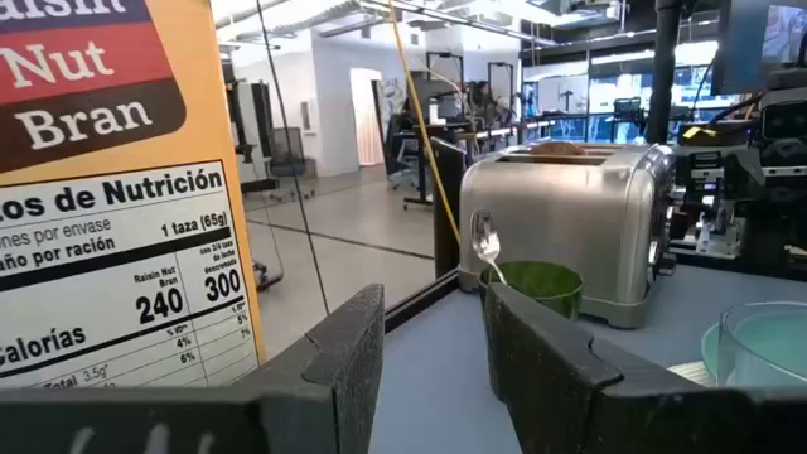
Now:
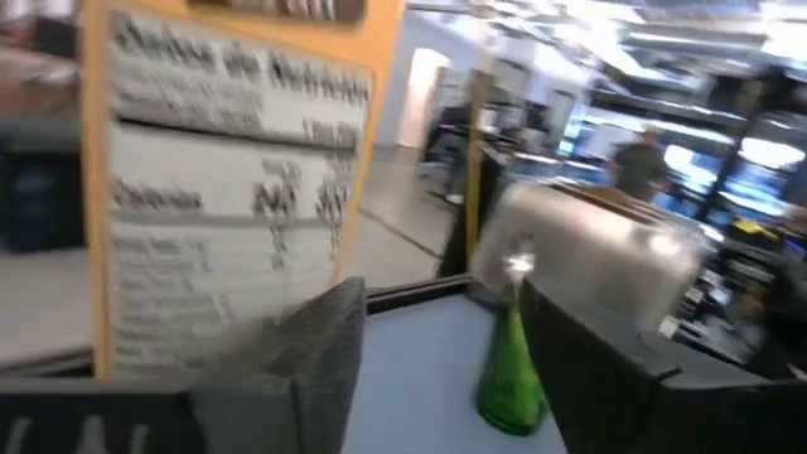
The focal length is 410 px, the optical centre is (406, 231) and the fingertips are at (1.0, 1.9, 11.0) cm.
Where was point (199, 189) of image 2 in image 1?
[78, 324]
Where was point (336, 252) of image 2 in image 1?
[247, 326]
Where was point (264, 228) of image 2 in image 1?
[160, 333]
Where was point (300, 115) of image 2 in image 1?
[157, 224]
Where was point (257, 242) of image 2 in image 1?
[158, 347]
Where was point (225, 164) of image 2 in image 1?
[95, 292]
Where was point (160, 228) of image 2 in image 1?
[48, 370]
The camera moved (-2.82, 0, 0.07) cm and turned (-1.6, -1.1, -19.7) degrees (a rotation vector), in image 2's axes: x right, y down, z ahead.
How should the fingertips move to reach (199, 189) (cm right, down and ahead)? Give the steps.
In image 1: (78, 324)
Lens distortion: small
Corrected for the turn = (78, 324) rotated by (1.6, 1.1, 19.7) degrees = (81, 199)
Disparity in x = 81 - 199 = -118 px
Pixels from centre = 81 - 406 = -325 px
Depth = (focal length × move right - pixels from centre × move ahead) / disparity = (410 × (-2.82) - (-325) × 0.07) / (-118) = (-1156.2 - (-22.75)) / (-118) = -1133.45 / (-118) = 9.6 cm
Right of the camera = (x - centre x) × depth / focal length = (199 - 406) × 9.6 / 410 = -4.8 cm
Down from the camera = (y - centre y) × depth / focal length = (189 - 231) × 9.6 / 410 = -1.0 cm
From the fingertips = (right, down, depth) - fingertips = (-4.8, -1.0, 9.6) - (1.0, 1.9, 11.0) = (-5.8, -2.9, -1.4) cm
Between the fingers? no
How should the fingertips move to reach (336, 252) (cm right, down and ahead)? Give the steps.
In image 1: (247, 326)
Lens distortion: small
Corrected for the turn = (247, 326) rotated by (1.6, 1.1, 19.7) degrees = (236, 257)
Disparity in x = 236 - 336 = -100 px
Pixels from centre = 236 - 406 = -170 px
Depth = (focal length × move right - pixels from centre × move ahead) / disparity = (410 × (-2.82) - (-170) × 0.07) / (-100) = (-1156.2 - (-11.9)) / (-100) = -1144.3 / (-100) = 11.4 cm
Right of the camera = (x - centre x) × depth / focal length = (336 - 406) × 11.4 / 410 = -1.9 cm
Down from the camera = (y - centre y) × depth / focal length = (252 - 231) × 11.4 / 410 = 0.6 cm
From the fingertips = (right, down, depth) - fingertips = (-1.9, 0.6, 11.4) - (1.0, 1.9, 11.0) = (-2.9, -1.3, 0.4) cm
Between the fingers? maybe
